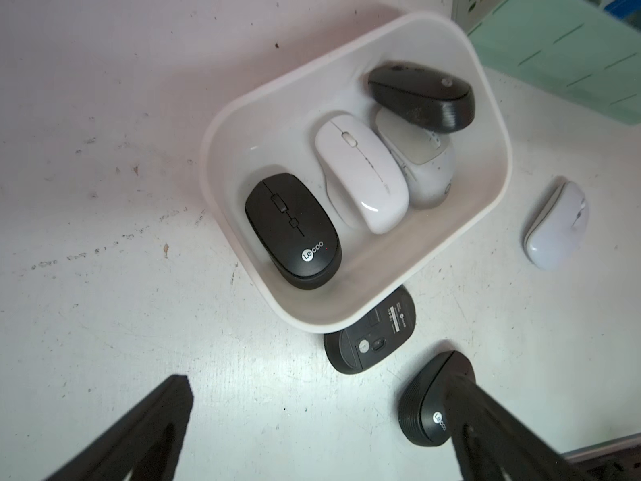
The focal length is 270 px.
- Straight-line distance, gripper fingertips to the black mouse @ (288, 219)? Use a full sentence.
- The straight-line distance between the gripper tips and the black mouse @ (288, 219) is 14.0 cm.
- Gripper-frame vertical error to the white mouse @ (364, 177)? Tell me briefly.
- Go 2.7 cm up.
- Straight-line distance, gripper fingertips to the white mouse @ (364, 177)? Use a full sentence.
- The straight-line distance between the gripper tips and the white mouse @ (364, 177) is 17.5 cm.
